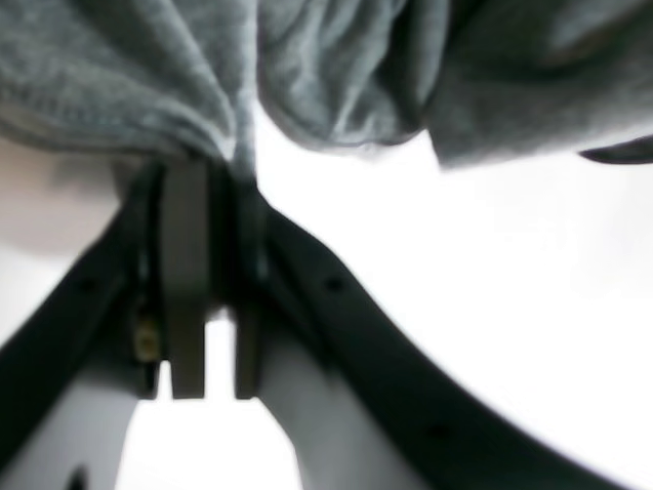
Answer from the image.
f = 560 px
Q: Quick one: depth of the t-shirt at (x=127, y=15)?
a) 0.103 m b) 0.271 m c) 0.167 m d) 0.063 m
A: a) 0.103 m
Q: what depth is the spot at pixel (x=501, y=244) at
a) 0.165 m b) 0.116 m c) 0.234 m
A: c) 0.234 m
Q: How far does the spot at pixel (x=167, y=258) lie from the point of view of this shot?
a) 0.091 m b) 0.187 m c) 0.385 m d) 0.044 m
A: a) 0.091 m
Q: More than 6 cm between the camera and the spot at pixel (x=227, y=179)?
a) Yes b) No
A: a) Yes
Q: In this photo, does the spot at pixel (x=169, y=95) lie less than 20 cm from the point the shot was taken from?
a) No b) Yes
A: b) Yes
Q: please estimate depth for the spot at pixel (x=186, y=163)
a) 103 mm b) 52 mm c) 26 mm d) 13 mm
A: a) 103 mm
